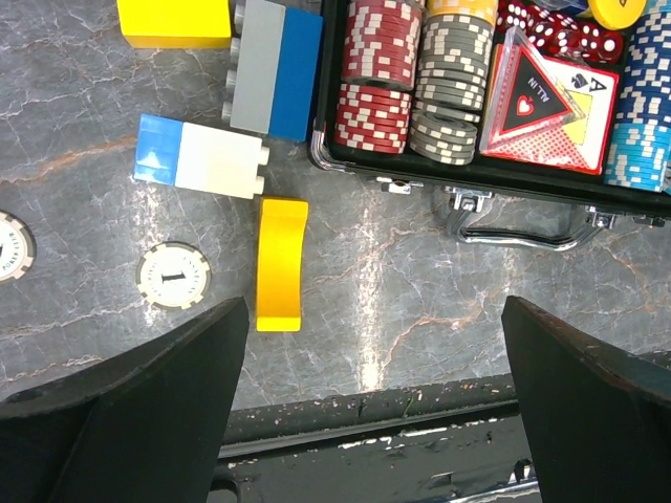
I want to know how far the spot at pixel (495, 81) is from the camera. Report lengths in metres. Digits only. 0.257
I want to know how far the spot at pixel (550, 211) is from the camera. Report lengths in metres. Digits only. 0.315
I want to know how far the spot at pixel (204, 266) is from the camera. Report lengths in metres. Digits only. 0.273
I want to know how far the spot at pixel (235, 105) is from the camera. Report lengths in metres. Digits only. 0.233
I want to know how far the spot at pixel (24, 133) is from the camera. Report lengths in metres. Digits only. 0.245
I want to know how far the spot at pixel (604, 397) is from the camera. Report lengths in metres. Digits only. 0.078
